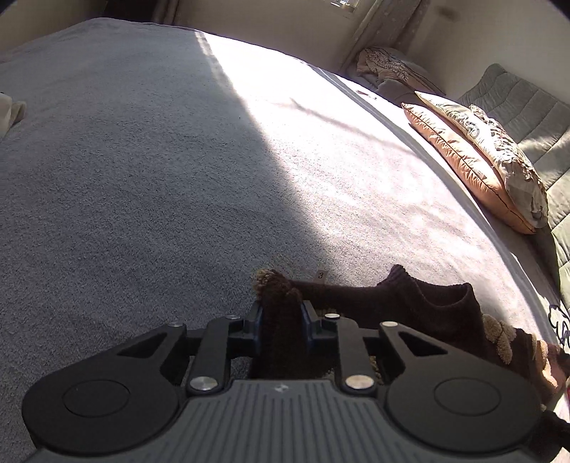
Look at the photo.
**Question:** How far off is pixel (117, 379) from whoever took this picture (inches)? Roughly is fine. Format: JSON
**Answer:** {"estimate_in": 2}

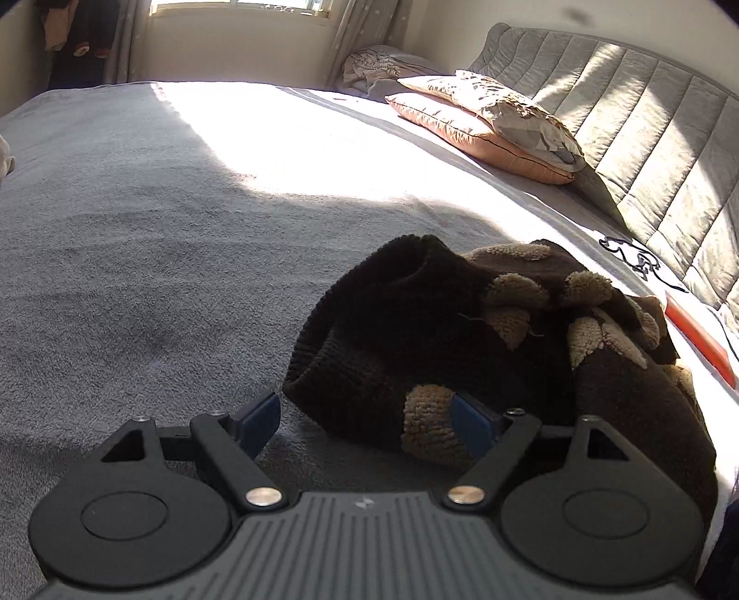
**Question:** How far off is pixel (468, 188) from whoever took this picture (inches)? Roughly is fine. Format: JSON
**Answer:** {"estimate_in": 22}

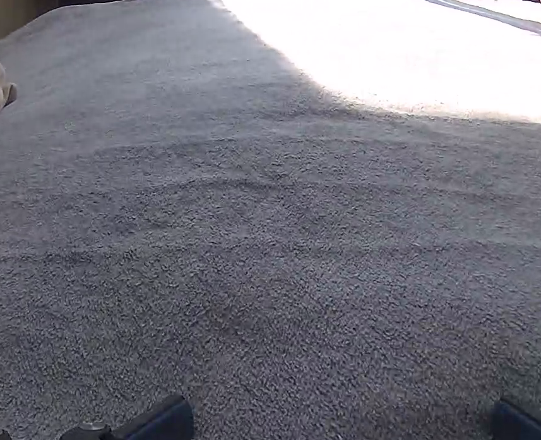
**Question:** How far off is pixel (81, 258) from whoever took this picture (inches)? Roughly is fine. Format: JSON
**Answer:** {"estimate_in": 9}

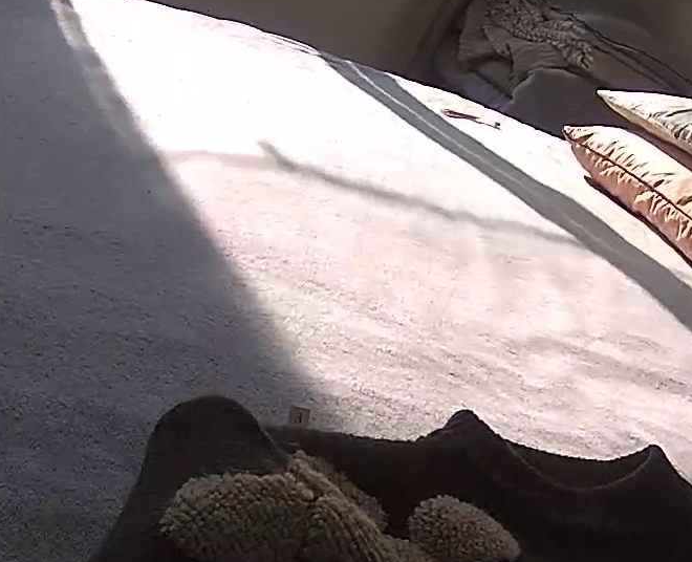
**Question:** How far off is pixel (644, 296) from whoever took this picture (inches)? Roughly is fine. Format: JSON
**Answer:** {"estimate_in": 29}

